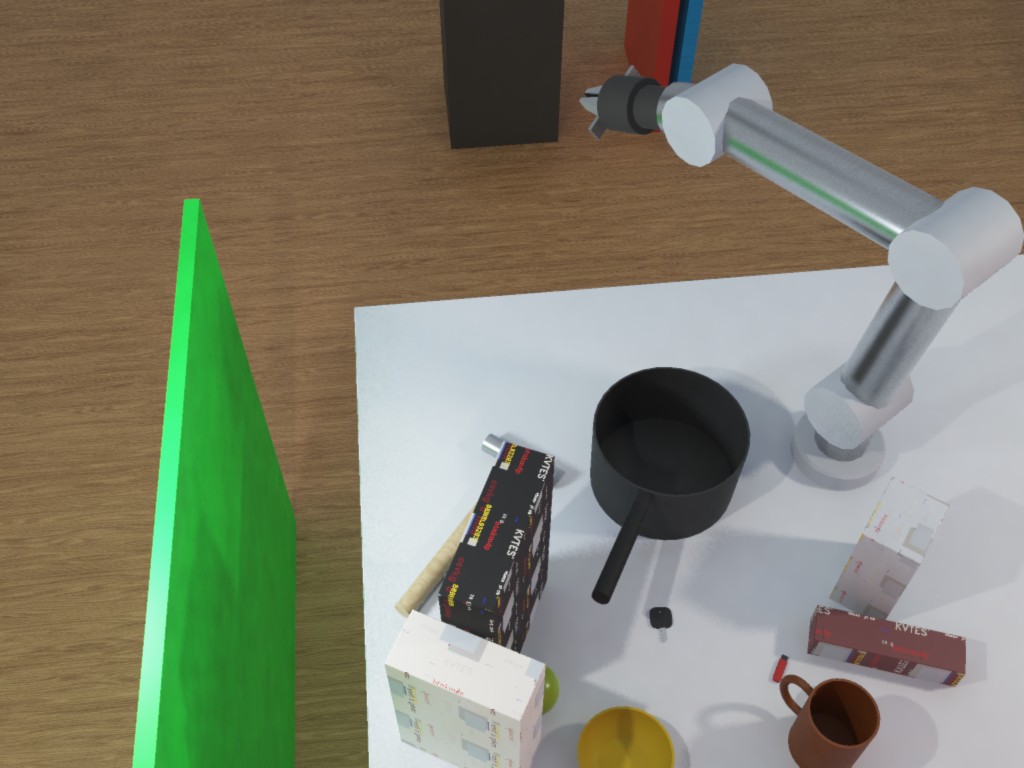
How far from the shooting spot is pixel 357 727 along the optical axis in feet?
6.479

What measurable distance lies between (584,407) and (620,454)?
0.307 ft

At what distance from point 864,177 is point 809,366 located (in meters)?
0.459

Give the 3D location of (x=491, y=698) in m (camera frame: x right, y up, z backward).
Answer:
(-0.020, -0.309, -1.112)

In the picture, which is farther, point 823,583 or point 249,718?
point 249,718

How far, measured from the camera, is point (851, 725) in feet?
4.305

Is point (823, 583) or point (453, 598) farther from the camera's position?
point (823, 583)

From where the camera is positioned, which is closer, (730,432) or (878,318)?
(878,318)

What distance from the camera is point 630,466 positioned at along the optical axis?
60.65 inches

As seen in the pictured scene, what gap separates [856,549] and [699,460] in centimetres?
28.2

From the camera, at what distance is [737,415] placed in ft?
4.840

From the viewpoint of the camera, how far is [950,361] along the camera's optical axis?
1.655m

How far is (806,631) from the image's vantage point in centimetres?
140.3

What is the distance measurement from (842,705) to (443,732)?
1.509 ft

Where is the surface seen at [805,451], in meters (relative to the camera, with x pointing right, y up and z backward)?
(0.393, -0.090, -1.519)

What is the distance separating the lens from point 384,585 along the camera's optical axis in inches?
56.61

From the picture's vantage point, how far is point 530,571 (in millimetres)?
1272

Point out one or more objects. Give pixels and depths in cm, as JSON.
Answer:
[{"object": "key", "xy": [661, 620], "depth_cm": 140.7}, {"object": "pot", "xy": [665, 455], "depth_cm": 155.1}]
